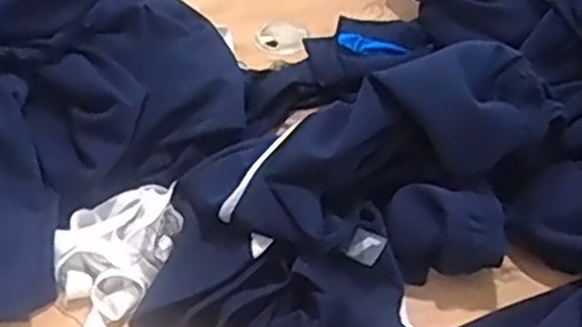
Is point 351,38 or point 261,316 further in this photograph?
point 351,38

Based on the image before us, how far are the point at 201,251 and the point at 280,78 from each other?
0.693 feet

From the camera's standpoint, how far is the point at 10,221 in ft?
1.967

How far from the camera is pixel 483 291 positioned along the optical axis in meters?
0.596

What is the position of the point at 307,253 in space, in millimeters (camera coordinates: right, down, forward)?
(13, 69, 576)

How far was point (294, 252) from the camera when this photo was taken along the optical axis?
1.900 feet

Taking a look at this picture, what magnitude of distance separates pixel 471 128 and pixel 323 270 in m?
0.158

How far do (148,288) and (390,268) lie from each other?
7.50 inches

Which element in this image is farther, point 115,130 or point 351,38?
point 351,38

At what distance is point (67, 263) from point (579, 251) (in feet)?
1.322

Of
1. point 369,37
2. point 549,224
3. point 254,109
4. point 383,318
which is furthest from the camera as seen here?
point 369,37

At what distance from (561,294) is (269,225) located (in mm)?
243

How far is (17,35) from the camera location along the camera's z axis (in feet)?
1.967

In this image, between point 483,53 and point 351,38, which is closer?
point 483,53

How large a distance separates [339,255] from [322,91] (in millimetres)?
216

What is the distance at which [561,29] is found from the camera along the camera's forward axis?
67.1 centimetres

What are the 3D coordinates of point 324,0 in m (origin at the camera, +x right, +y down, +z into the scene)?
(0.040, -0.195, 0.894)

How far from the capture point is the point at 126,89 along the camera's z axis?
65.0 centimetres

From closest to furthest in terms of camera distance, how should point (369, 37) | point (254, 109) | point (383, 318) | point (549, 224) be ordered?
point (383, 318) < point (549, 224) < point (254, 109) < point (369, 37)

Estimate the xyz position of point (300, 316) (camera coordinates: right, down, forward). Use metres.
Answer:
(0.007, 0.113, 0.558)

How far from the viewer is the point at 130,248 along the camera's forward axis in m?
0.595

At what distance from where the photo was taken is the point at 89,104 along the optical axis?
630 millimetres

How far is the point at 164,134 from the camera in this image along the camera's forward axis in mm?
661
